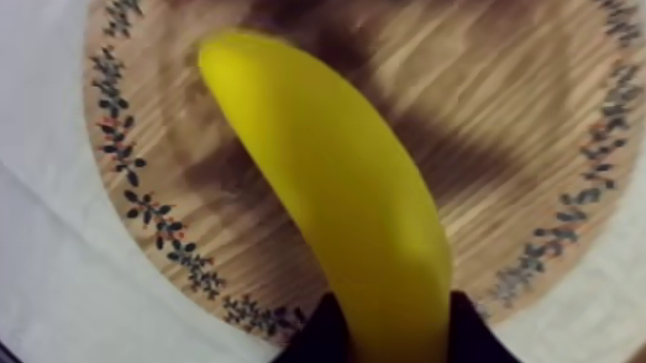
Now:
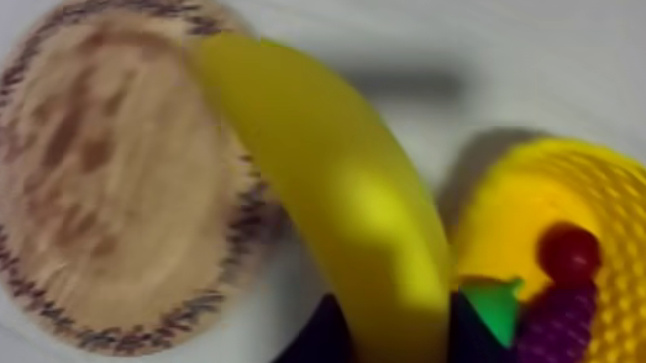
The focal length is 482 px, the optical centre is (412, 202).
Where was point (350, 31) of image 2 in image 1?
out of view
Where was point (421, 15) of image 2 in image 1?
out of view
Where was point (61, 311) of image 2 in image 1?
[204, 262]
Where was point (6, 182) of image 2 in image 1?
[160, 36]
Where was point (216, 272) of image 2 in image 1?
[489, 281]
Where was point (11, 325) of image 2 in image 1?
[100, 249]
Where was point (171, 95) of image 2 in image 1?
[504, 18]
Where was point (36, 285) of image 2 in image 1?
[169, 212]
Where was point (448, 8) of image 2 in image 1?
out of view
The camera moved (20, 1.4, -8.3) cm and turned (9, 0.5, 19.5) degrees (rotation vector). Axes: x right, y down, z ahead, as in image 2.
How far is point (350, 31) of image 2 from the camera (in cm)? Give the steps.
In image 1: out of view, so can't triangulate
Depth by eye ≈ 34.7 cm
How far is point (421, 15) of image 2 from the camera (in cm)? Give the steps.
In image 1: out of view, so can't triangulate
Depth by eye ≈ 35.4 cm
